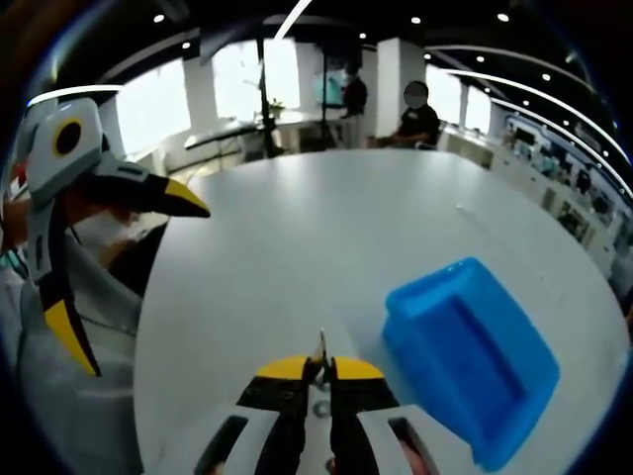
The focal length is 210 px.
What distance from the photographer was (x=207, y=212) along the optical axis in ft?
0.532

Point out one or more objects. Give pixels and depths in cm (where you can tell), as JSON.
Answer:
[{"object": "tweezers", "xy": [320, 347]}, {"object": "container", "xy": [475, 355], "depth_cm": 14.7}]

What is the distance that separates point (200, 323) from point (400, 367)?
0.662 feet

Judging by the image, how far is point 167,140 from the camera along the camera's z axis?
260.2 cm

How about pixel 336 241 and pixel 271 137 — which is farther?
pixel 271 137

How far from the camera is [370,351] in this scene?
16.9 cm

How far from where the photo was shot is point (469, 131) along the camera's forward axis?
3.149 metres

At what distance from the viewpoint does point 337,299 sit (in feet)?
0.704

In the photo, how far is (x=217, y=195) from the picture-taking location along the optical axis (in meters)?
0.425

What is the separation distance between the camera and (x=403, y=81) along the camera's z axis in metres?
2.405

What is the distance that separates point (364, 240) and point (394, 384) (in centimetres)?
19.2

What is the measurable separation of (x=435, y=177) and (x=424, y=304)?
47.3cm

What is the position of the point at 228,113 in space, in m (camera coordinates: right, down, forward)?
(-1.547, -2.384, 2.763)

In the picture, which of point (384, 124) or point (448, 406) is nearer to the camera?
point (448, 406)

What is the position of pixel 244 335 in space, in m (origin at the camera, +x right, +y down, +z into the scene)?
(-0.071, 0.080, 0.181)

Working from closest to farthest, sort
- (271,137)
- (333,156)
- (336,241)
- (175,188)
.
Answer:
(175,188) < (336,241) < (333,156) < (271,137)

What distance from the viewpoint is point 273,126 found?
2.401ft

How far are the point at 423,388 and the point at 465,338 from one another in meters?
0.081
